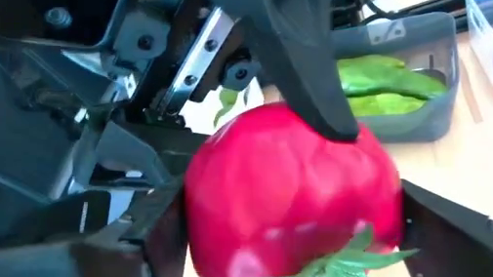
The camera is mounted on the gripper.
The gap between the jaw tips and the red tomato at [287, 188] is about 1in.
